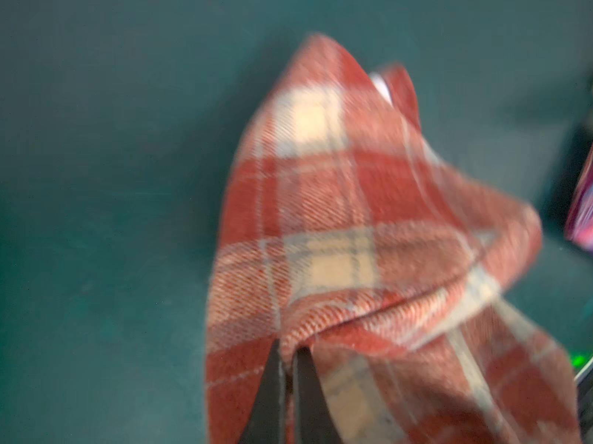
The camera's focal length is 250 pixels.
Depth of pixel (166, 236) from the viewer? Tell me briefly.
=> Measured from the camera, pixel (166, 236) is 18.0 centimeters away.
depth of pixel (142, 278)
Tell me briefly.
=> From the viewpoint of this photo, pixel (142, 278) is 17.8 centimeters away.
Does pixel (69, 160) lie beyond 6 centimeters of the camera? Write 1 for yes and 0 for no.
=> 1
Quick one: depth of pixel (524, 69)? Tell me briefly.
=> Seen from the camera, pixel (524, 69) lies at a depth of 25.1 centimeters.
Can you tell if pixel (531, 273) is closer to the camera than pixel (184, 208)? Write 1 for yes and 0 for no.
=> 0
